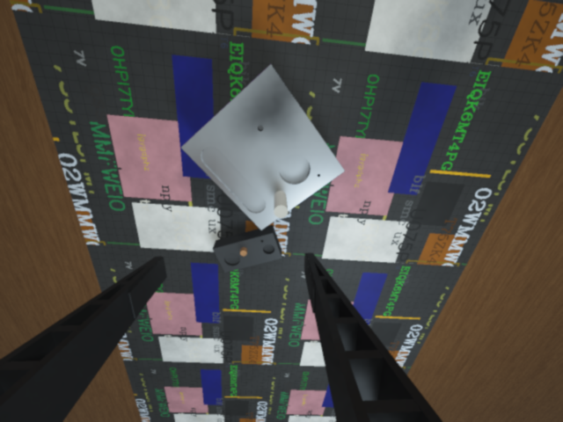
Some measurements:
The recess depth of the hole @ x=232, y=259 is 6mm.
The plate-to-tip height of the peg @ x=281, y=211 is 50mm.
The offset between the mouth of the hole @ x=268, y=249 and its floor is 7mm.
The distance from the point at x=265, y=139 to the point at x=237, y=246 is 216mm.
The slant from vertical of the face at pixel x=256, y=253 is 90°.
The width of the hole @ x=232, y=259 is 30mm.
